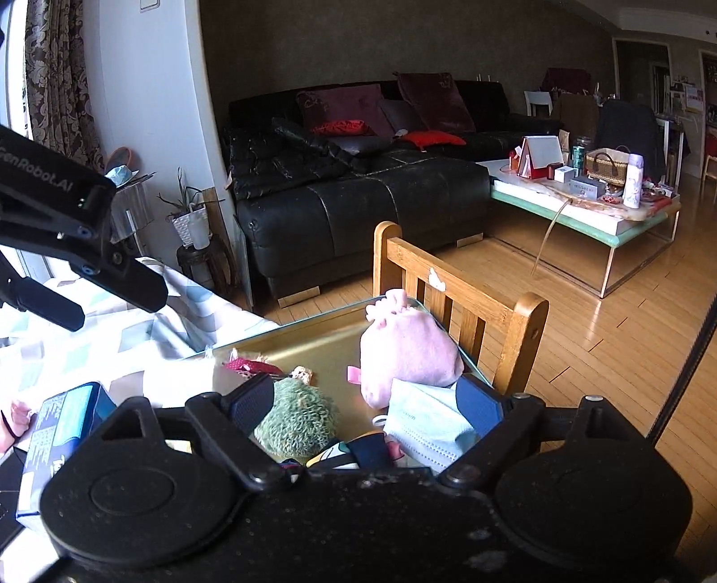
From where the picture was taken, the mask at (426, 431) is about 198 millimetres away.
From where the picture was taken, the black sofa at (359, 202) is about 1058 millimetres away.
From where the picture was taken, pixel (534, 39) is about 2568 millimetres away.
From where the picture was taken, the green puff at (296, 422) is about 208 millimetres away.
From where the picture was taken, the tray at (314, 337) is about 339 millimetres away.
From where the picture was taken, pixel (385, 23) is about 2065 millimetres away.
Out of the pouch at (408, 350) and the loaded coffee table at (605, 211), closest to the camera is the pouch.
